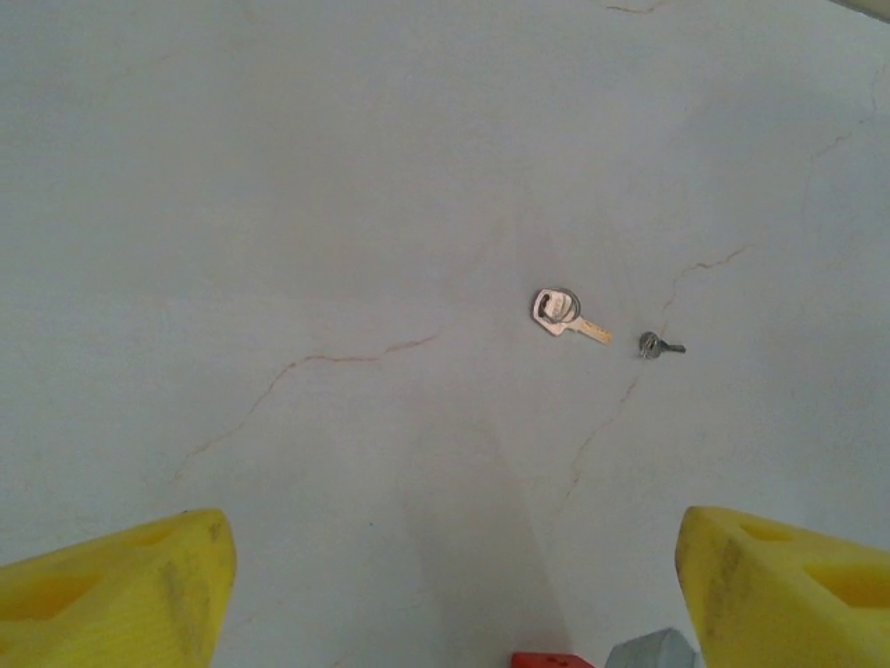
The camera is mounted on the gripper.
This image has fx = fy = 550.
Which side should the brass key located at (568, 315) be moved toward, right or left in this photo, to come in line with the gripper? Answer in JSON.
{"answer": "left"}

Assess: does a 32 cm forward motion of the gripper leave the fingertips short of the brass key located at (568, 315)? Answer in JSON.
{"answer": false}

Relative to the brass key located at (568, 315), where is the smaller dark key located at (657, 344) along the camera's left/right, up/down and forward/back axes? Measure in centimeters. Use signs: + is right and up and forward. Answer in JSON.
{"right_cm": 5.7, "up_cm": -1.6, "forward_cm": 2.1}

